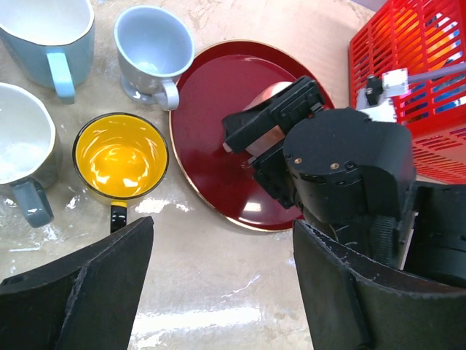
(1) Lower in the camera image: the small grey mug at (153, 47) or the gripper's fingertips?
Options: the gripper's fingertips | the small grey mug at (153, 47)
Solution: the gripper's fingertips
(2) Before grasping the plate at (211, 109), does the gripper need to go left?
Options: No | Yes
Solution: Yes
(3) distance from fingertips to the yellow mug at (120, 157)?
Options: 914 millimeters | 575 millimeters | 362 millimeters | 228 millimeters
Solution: 228 millimeters
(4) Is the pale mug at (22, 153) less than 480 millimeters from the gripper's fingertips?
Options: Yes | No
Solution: Yes
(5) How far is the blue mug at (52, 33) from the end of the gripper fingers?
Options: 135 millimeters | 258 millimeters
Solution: 258 millimeters
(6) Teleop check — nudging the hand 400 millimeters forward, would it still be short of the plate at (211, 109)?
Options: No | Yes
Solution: No
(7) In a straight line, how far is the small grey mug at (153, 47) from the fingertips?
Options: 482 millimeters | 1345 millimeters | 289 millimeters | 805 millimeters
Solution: 289 millimeters
